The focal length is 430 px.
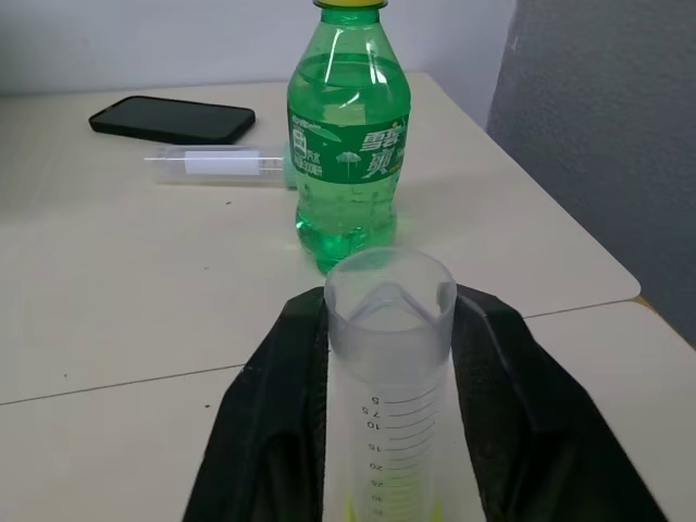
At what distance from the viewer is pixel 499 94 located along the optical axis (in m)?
0.635

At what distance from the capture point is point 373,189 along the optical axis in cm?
25.3

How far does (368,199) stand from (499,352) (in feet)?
0.645

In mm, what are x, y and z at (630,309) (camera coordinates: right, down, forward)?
(177, 31, 264)

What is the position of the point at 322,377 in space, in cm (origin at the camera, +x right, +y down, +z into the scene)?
(-0.4, 2.1, 7.6)

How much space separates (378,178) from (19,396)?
22.0cm

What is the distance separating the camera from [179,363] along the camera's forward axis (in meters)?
0.230

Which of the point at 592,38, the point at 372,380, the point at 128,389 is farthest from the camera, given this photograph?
the point at 592,38

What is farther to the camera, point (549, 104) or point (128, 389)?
point (549, 104)

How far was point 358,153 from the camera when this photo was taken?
23.3cm

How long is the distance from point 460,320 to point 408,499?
69 millimetres

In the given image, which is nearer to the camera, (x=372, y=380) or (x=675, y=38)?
(x=372, y=380)

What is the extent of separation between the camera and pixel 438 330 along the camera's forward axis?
0.087m

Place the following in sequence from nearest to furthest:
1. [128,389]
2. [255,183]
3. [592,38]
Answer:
[128,389], [255,183], [592,38]

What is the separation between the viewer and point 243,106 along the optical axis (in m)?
0.511

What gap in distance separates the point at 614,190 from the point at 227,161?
1.427ft

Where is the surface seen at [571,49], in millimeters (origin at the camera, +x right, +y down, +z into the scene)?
(268, -249, 504)

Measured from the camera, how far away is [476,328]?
79 millimetres

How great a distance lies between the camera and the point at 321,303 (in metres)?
0.086

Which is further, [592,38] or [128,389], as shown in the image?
[592,38]

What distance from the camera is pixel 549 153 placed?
574 millimetres

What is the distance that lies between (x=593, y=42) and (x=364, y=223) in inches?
16.00

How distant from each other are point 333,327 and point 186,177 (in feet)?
1.054
